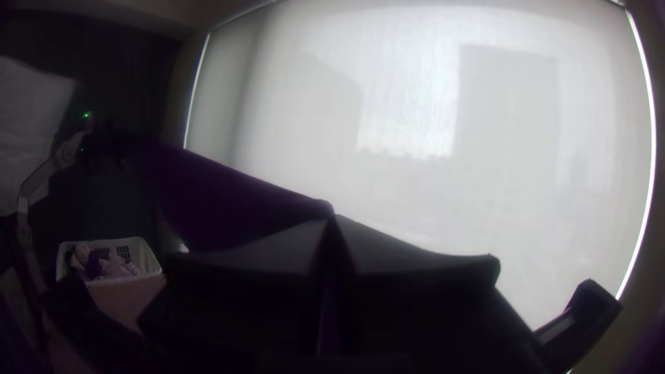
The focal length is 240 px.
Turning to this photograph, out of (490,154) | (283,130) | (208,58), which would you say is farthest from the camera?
(208,58)

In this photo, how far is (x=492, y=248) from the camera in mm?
415

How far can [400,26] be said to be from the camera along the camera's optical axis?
0.552 meters

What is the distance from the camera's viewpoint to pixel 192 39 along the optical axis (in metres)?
1.231

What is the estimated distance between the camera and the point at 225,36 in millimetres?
991

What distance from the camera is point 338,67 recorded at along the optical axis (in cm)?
64.7

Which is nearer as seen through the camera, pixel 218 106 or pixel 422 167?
pixel 422 167

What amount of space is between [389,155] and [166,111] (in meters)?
1.570

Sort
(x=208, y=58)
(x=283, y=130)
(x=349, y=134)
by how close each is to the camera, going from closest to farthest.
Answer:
(x=349, y=134), (x=283, y=130), (x=208, y=58)

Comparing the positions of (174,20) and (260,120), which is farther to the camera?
(174,20)

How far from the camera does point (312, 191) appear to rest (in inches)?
26.64

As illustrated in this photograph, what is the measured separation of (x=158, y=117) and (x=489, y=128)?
6.255ft

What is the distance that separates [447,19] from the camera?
0.483 m

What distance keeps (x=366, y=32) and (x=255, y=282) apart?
691 mm

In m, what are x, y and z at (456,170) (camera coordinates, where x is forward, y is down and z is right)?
(0.478, 0.025, 0.274)

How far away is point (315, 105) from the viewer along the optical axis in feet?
2.239

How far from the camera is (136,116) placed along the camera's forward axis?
1.252m

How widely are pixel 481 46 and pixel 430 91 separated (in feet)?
0.590

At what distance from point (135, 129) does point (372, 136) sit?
1.663 m

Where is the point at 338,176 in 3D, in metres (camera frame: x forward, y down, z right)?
(0.634, 0.049, 0.014)

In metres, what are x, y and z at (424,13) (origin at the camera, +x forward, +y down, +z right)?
(0.515, -0.387, 0.243)

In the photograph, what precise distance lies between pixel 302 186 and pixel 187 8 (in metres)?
1.475

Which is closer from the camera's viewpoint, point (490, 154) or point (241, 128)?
point (490, 154)
